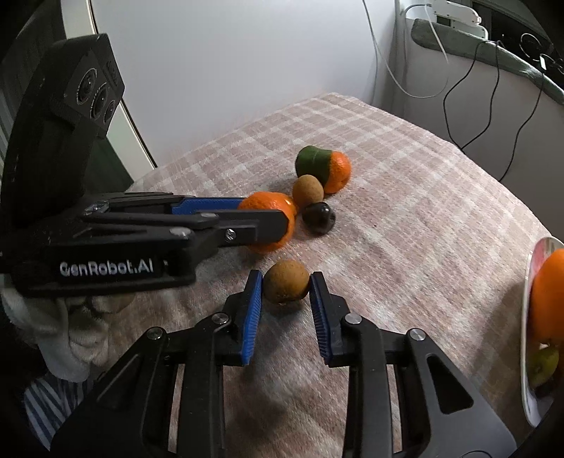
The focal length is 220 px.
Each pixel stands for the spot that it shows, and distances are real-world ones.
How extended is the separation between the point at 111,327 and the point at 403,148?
1.170 ft

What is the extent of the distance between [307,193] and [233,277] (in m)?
0.085

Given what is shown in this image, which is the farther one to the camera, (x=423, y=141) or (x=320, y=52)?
(x=320, y=52)

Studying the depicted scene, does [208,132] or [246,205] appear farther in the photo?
[208,132]

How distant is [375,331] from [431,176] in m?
0.193

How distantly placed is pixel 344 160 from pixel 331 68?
31.3 centimetres

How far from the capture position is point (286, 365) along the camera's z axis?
106 mm

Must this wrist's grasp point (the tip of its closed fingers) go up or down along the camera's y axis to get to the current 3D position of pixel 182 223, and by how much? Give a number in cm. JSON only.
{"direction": "up", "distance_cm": 3.6}

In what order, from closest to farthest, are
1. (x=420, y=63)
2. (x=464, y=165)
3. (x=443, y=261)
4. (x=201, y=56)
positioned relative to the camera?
(x=443, y=261), (x=464, y=165), (x=201, y=56), (x=420, y=63)

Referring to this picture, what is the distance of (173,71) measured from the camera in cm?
21.4

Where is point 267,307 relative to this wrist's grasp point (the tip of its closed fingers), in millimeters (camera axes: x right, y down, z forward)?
(-11, 18, 2)

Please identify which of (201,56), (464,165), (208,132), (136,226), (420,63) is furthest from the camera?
(420,63)

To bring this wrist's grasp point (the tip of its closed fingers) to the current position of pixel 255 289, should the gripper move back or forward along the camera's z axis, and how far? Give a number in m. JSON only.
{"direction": "back", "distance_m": 0.027}

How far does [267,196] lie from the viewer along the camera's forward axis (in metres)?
0.143

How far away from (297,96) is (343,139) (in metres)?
0.179

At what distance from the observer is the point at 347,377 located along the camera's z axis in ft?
0.318

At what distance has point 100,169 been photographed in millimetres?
224

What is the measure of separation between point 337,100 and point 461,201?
10.34 inches

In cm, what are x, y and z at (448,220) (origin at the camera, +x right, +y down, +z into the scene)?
(14.7, -0.2, 15.4)

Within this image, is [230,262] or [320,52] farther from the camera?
[320,52]

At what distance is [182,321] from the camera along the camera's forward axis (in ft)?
0.423

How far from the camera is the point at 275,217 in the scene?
0.117 metres

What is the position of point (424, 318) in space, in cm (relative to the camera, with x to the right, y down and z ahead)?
(9.3, 6.3, 11.1)

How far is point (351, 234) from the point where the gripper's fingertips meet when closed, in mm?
66

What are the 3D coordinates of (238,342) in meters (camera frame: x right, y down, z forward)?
(-0.016, 0.043, 0.069)

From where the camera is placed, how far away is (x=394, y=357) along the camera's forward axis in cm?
6.2

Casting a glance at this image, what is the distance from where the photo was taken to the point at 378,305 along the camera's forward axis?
0.123m
